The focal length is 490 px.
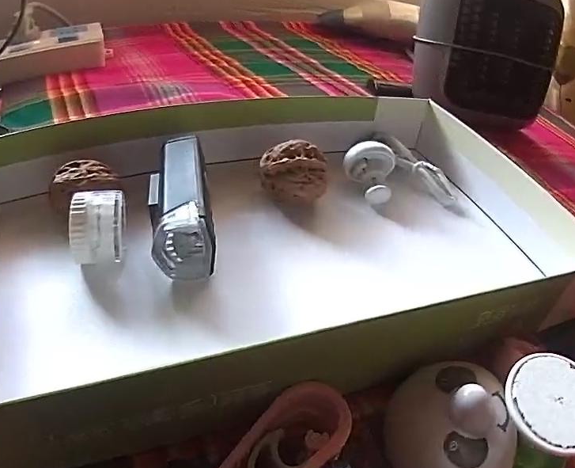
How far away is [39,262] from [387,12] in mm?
475

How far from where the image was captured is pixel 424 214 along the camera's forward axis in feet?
0.78

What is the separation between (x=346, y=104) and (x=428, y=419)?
181mm

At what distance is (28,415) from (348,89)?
0.34 m

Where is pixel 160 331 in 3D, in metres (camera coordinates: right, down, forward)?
(-0.042, 0.032, 0.156)

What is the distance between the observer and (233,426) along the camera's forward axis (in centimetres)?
13.0

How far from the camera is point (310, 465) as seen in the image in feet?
0.36

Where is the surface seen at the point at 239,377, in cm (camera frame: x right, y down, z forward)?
(-1.2, 3.5, 11.6)

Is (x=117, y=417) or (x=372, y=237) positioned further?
(x=372, y=237)

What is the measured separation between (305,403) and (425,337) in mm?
43

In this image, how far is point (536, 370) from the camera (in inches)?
5.00

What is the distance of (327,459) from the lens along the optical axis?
0.362 feet

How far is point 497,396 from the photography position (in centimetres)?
12.4

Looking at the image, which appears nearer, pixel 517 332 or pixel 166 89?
pixel 517 332

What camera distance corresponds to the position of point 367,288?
0.619 ft

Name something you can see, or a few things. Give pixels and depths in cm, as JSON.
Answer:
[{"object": "white round gadget", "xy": [453, 431], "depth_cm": 12.1}, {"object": "dark bike light", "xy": [182, 209], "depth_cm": 16.7}, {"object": "white knob", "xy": [369, 167], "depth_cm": 23.6}, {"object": "white cap", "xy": [96, 226], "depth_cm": 16.4}, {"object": "white disc", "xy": [557, 404], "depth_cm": 11.8}]

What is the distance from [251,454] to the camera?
0.12m

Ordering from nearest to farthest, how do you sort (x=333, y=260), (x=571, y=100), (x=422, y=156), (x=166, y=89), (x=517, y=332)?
(x=517, y=332) → (x=333, y=260) → (x=422, y=156) → (x=166, y=89) → (x=571, y=100)
